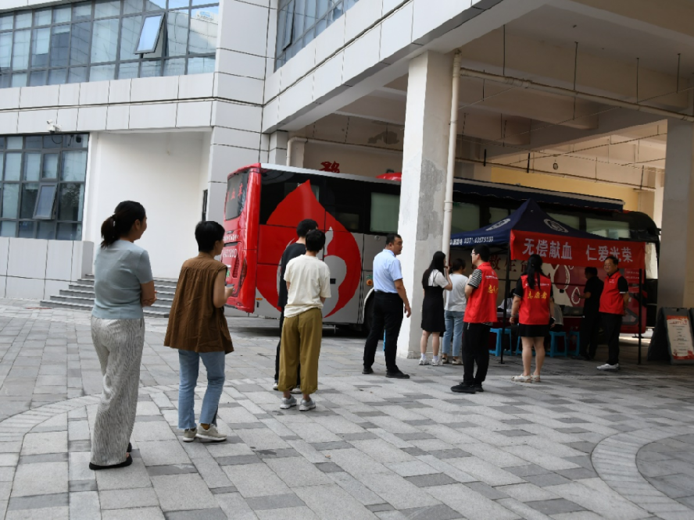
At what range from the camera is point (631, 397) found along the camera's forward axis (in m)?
7.57

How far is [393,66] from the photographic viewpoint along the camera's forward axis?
34.4 feet

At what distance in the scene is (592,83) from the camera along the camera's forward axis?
12.0 metres

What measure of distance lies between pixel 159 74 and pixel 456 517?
15.6m

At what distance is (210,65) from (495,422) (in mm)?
13047

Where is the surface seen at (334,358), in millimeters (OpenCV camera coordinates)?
(-188, 1431, 9365)

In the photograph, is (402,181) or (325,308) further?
(325,308)

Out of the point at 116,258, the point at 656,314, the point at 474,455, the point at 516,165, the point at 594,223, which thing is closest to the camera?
the point at 116,258

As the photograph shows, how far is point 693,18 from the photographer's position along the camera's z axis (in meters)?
9.63

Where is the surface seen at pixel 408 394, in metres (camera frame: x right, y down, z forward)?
(0.64, 1.41, 6.81)

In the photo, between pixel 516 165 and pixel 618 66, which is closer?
pixel 618 66

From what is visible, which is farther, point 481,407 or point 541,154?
point 541,154

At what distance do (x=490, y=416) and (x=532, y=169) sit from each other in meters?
15.3

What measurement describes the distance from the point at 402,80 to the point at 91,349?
7.60 m

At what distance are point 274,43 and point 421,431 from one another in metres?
13.2

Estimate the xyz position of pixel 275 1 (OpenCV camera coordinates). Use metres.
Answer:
(-1.81, -6.55, 16.33)

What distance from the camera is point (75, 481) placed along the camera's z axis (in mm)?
3737

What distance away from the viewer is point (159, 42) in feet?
54.8

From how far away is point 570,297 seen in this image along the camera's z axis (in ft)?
43.4

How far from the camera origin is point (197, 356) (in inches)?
182

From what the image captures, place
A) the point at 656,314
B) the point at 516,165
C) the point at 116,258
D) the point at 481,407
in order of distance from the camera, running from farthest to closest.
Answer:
1. the point at 516,165
2. the point at 656,314
3. the point at 481,407
4. the point at 116,258

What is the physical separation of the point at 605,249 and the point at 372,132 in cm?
841

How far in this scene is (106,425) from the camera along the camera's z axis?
13.0ft
